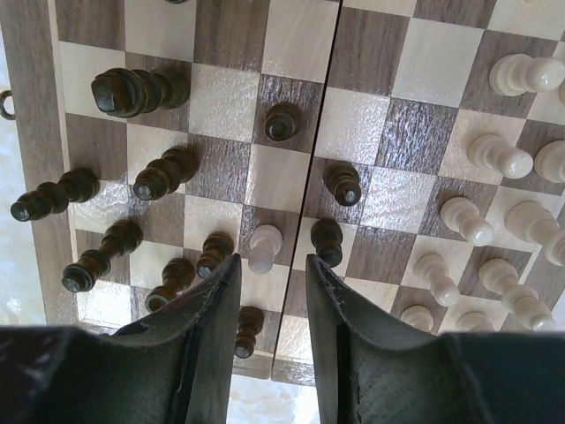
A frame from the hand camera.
| jaw tip to the dark pawn located at column 77, row 185 distance (inches) | 3.9 |
